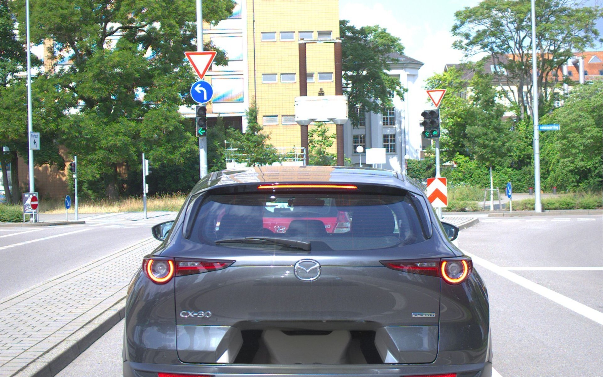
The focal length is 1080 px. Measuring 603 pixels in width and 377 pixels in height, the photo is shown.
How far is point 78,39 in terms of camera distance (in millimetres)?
69295

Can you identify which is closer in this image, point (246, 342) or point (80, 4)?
point (246, 342)

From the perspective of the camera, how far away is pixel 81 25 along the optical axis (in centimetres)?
6582

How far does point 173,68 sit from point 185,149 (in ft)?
17.5

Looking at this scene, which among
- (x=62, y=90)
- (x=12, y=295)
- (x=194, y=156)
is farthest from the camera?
(x=194, y=156)

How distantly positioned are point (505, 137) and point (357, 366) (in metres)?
48.9

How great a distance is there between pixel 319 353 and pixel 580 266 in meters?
13.6

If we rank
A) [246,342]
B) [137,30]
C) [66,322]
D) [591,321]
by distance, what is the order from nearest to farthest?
[246,342] → [66,322] → [591,321] → [137,30]

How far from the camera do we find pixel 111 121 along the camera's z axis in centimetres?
6621

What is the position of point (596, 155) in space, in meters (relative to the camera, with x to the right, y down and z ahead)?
(16.38, -1.59, 59.25)

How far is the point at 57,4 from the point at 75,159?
9.63 m

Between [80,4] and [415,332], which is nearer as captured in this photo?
[415,332]

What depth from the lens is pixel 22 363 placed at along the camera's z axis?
7.86 metres

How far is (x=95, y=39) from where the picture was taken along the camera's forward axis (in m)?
65.1

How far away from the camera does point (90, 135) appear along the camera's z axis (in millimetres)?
65232

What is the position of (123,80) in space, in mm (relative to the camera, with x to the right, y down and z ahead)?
(-10663, -6247, 65205)

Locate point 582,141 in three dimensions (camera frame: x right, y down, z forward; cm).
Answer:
(1570, -238, 5970)

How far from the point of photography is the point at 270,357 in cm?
492

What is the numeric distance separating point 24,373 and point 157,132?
196ft

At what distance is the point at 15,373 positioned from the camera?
749 centimetres

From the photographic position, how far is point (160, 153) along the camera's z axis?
67.3 m

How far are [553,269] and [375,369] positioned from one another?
12933 mm

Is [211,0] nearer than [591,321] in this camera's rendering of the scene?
No
